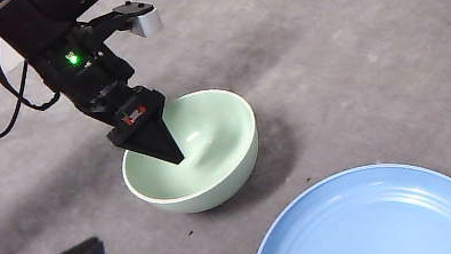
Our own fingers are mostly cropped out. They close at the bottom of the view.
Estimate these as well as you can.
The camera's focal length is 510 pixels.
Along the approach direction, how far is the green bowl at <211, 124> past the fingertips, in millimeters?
Approx. 403 millimeters.

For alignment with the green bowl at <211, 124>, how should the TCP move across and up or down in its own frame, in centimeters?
8.6 centimeters to the left / 12.0 centimeters down.

